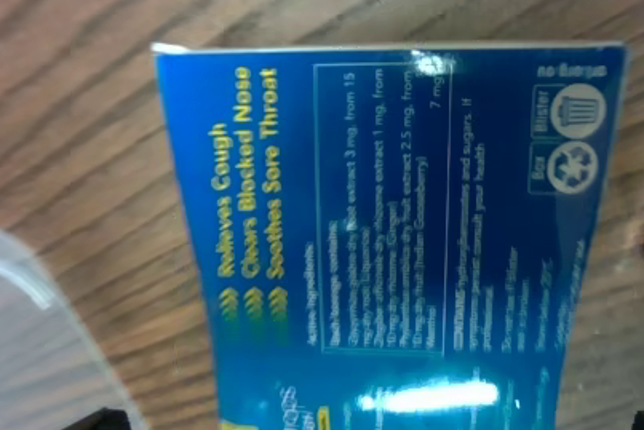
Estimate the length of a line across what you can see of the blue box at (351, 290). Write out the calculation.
Physical span ~ 7.1 cm
Edges: (203, 290), (577, 290)
Span in the image = 577 - 203 = 374 px
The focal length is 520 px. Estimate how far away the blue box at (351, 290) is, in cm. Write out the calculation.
Distance = focal length * physical span / span in the image = 520 * 7.1 / 374 = 9.9 cm
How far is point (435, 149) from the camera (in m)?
0.090
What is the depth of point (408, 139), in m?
0.090
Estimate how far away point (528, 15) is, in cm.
10.9
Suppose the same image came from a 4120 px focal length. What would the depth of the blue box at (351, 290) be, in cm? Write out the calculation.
Distance = focal length * physical span / span in the image = 4120 * 7.1 / 374 = 78.2 cm
